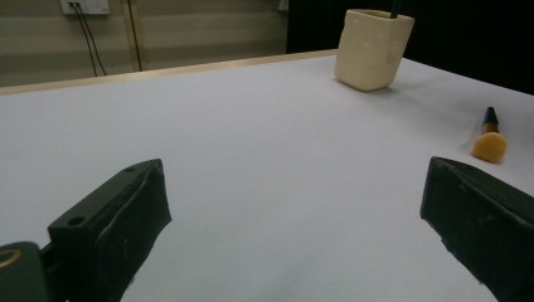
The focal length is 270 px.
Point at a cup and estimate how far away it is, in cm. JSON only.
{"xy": [370, 49], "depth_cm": 39.6}
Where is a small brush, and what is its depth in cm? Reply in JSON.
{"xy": [490, 139], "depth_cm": 29.2}
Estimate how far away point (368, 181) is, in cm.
24.9
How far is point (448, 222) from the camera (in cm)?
8.1
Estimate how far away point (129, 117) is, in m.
0.307
